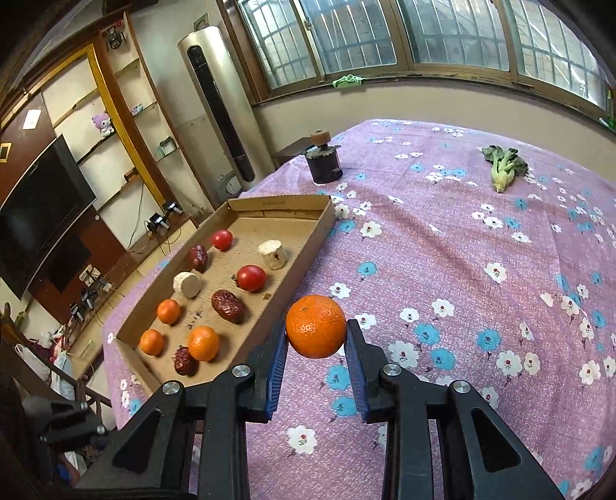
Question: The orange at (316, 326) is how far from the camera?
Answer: 10.6 centimeters

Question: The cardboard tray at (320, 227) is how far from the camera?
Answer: 27.1 centimeters

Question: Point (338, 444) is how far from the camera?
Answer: 13.7 centimeters

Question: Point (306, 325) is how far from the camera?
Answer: 10.7 centimeters

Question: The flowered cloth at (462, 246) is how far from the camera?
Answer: 22.5 centimeters

